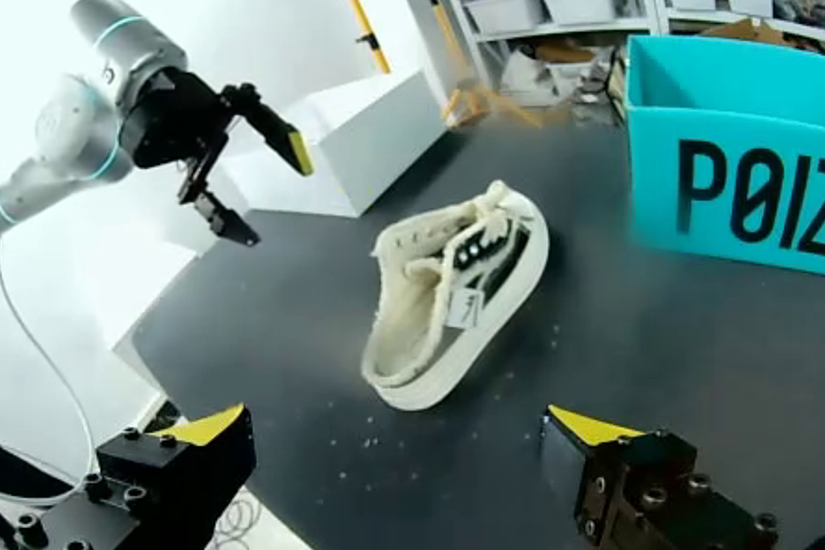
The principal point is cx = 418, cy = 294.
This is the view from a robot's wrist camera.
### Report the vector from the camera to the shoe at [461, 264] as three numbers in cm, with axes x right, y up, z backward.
(5.2, 1.1, -32.5)

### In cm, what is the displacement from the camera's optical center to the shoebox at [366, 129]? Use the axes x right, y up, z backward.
(-5.1, 23.6, -59.2)

